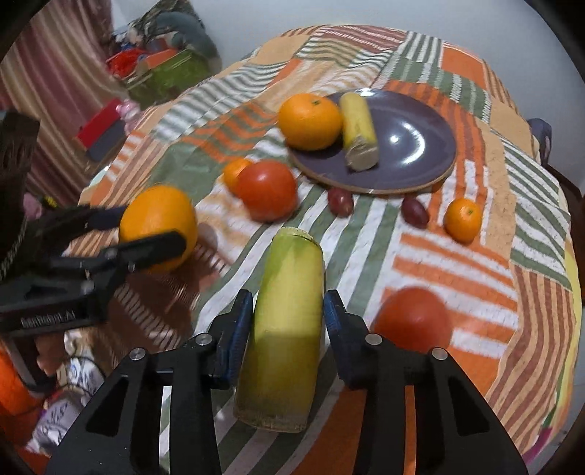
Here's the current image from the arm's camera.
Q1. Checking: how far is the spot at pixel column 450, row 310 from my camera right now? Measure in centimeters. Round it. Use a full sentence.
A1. The spot at pixel column 450, row 310 is at a depth of 11 cm.

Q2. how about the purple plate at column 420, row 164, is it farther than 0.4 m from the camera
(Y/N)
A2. N

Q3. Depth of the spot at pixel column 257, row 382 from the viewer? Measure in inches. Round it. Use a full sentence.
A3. The spot at pixel column 257, row 382 has a depth from the camera of 3 in.

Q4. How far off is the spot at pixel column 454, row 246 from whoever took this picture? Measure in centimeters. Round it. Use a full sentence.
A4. Relative to the camera, the spot at pixel column 454, row 246 sits at a depth of 14 cm.

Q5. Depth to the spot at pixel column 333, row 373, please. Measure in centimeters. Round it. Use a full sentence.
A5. The spot at pixel column 333, row 373 lies at roughly 11 cm from the camera.

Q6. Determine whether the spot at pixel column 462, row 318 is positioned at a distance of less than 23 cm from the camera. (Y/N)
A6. Y

